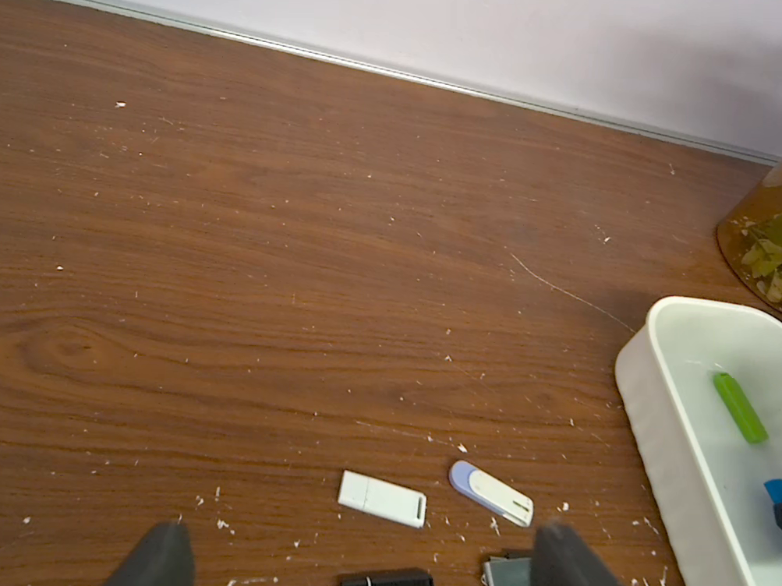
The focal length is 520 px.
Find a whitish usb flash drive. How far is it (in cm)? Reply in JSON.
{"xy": [475, 484], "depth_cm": 34.6}
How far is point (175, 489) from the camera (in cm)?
30.6
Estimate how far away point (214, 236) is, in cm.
41.4
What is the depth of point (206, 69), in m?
0.528
